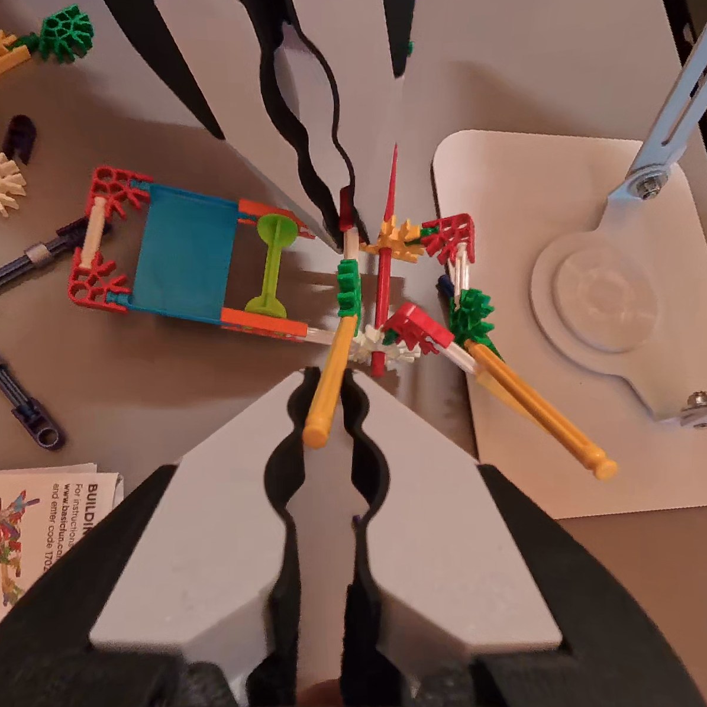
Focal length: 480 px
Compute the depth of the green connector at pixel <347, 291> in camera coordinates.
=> Looks like 18.6 cm.
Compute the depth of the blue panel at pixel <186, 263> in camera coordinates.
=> Looks like 21.4 cm.
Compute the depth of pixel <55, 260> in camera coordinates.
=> Looks like 22.7 cm.
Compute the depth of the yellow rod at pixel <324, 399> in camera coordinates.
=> Looks like 12.6 cm.
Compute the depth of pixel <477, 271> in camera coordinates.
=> Looks like 27.2 cm.
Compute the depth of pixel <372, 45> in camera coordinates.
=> Looks like 15.8 cm.
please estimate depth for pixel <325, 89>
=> The depth is 30.2 cm.
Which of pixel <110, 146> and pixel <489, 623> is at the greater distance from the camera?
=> Pixel <110, 146> is farther.
